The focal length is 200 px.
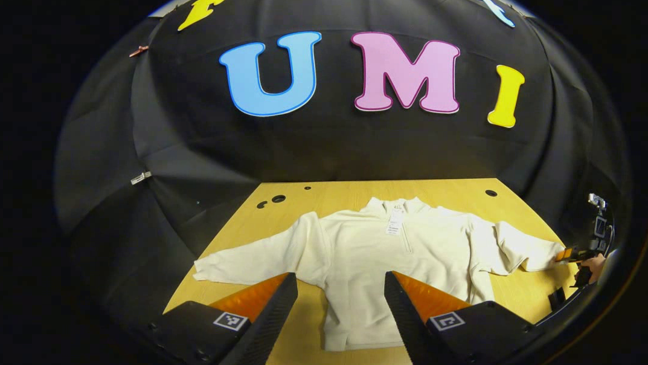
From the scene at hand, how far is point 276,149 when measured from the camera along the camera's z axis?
692 millimetres

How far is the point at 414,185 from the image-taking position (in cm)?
68.5

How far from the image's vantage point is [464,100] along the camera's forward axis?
44.3 centimetres

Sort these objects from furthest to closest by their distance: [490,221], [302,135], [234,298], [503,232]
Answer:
[302,135], [490,221], [503,232], [234,298]

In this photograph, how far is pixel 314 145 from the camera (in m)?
0.662

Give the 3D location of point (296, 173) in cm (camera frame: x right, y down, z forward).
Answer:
(-11.3, -4.0, 77.4)

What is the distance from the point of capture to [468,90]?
416mm

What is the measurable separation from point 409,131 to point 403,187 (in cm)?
24.3

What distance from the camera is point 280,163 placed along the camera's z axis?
0.742 m

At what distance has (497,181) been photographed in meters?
0.606

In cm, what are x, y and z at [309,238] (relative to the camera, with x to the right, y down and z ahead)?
(-3.9, 16.3, 47.9)

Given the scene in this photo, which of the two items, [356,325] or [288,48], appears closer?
[356,325]

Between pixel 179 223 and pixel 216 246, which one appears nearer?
pixel 216 246

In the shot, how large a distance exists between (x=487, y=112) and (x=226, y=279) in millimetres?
959

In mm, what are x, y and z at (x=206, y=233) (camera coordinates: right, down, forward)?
(-543, 255, 736)

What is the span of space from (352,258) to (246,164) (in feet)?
1.932

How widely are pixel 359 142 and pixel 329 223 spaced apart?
316 millimetres

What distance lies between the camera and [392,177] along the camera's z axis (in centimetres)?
70.9

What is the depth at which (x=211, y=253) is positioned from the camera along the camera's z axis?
0.469m

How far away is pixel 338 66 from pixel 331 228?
527mm

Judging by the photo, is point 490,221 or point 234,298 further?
point 490,221

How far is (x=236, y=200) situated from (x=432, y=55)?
3.253 feet

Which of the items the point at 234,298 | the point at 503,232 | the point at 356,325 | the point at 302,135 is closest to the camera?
the point at 234,298
